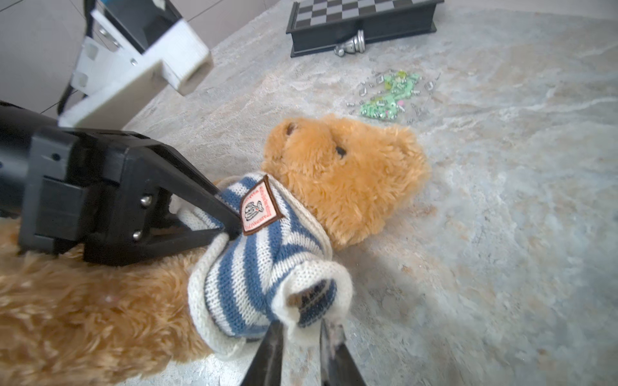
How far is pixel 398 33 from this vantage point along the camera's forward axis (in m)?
0.37

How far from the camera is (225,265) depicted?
0.12 metres

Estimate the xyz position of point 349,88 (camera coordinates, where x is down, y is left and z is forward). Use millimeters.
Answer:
(-169, -79, 331)

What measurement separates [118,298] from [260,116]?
11.58 inches

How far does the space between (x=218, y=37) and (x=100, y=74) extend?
57.0 centimetres

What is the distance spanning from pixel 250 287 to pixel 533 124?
32.9 cm

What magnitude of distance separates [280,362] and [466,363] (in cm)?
15.4

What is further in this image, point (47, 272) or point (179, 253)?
point (179, 253)

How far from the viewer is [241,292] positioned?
11.5 centimetres

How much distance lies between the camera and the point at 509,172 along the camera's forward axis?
21.5 centimetres

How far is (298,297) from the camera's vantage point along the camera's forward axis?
11.9cm

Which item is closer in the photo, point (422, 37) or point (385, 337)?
point (385, 337)

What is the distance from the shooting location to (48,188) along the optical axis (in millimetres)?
99

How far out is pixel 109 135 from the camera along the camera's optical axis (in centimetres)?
12.3

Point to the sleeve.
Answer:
(314, 287)

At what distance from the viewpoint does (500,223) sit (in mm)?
193

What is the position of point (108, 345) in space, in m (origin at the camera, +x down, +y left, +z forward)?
(0.060, 0.089, 0.102)

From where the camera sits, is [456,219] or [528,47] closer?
[456,219]
